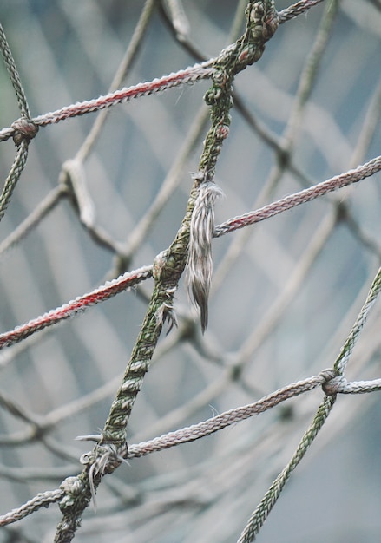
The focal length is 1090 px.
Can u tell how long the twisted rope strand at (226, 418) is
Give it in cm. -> About 6.7 cm.
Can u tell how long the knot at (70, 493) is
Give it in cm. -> About 1.2 cm.
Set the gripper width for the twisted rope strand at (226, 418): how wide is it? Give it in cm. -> About 0.4 cm.
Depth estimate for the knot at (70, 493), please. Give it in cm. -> About 33.7 cm.
